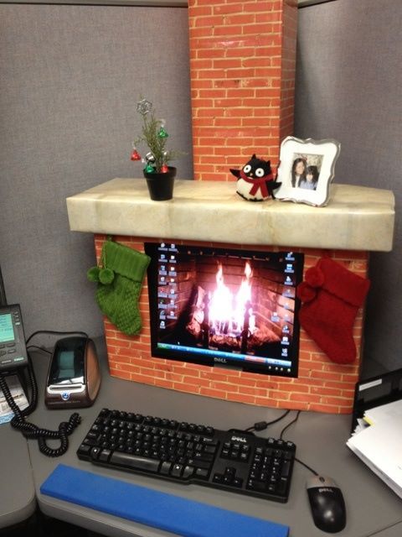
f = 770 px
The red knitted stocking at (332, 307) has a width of 0.13 meters.
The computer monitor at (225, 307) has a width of 0.36 meters.
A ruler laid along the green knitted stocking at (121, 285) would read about 0.22 meters.
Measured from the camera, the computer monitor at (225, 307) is 1.79 meters away.
